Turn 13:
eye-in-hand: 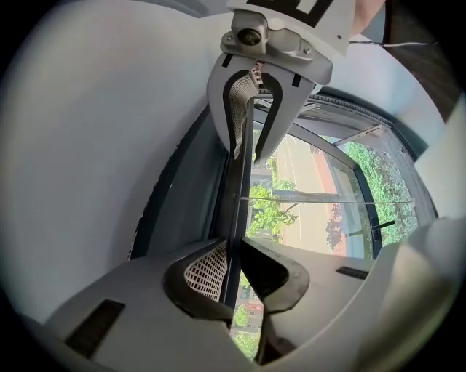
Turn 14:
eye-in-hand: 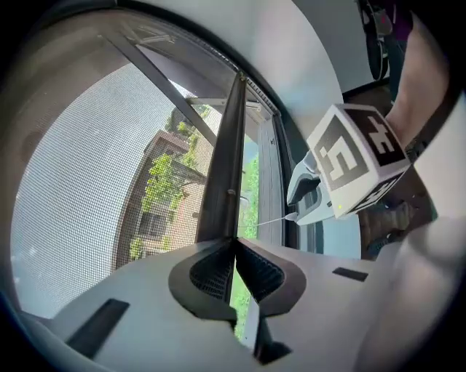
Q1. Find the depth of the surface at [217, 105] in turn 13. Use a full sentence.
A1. The surface at [217, 105] in turn 13 sits 9.9 cm from the camera.

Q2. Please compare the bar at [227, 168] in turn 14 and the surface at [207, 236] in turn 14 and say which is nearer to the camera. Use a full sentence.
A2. Weighing the bar at [227, 168] in turn 14 against the surface at [207, 236] in turn 14 for camera distance, the nearer is the surface at [207, 236] in turn 14.

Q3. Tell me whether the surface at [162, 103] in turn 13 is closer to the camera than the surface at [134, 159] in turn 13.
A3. No.

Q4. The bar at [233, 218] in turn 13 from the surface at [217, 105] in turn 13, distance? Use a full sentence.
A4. The Euclidean distance from the bar at [233, 218] in turn 13 to the surface at [217, 105] in turn 13 measures 11.8 cm.

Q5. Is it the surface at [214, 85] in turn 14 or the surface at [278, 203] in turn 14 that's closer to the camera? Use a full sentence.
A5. Between the surface at [278, 203] in turn 14 and the surface at [214, 85] in turn 14, the nearer to the camera turns out to be the surface at [278, 203] in turn 14.

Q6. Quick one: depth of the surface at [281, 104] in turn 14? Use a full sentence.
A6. The picture puts the surface at [281, 104] in turn 14 at a depth of 35.7 cm.

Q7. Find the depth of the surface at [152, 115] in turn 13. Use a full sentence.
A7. Judging by eye, the surface at [152, 115] in turn 13 is 10.2 cm from the camera.

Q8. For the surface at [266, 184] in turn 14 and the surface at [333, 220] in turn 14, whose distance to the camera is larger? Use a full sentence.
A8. Of the surface at [266, 184] in turn 14 and the surface at [333, 220] in turn 14, the one farther from the camera is the surface at [333, 220] in turn 14.

